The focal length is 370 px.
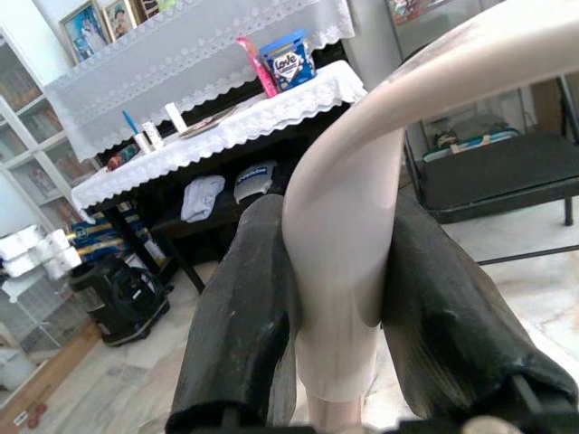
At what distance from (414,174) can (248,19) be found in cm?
85.8

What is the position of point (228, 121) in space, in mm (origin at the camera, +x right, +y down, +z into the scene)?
(-220, -324, 1329)

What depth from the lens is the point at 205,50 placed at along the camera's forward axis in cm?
144.7

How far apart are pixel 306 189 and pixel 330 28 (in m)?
1.397

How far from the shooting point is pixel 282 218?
72 millimetres

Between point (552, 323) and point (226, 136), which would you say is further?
point (226, 136)

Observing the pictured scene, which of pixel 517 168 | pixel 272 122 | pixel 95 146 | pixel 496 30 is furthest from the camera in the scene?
pixel 95 146

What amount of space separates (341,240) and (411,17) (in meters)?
1.540

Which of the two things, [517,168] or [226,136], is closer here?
[517,168]

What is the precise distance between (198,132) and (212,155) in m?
0.103

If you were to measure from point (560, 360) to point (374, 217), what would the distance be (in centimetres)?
103.1

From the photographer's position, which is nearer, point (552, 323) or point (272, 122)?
point (552, 323)

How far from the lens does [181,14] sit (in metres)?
1.408

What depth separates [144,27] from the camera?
1460 mm

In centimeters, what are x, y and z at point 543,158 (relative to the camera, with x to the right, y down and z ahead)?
(60.7, -12.3, 86.9)

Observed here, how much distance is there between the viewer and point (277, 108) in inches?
49.62

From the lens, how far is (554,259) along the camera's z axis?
1045 millimetres

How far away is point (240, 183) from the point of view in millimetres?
1420

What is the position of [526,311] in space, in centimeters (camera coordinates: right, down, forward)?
(62.2, 26.5, 95.2)

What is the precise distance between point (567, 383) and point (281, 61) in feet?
4.178

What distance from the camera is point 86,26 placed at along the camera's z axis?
6.003ft

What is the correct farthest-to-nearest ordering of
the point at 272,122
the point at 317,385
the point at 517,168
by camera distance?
1. the point at 272,122
2. the point at 517,168
3. the point at 317,385

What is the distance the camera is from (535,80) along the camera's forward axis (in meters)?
0.063
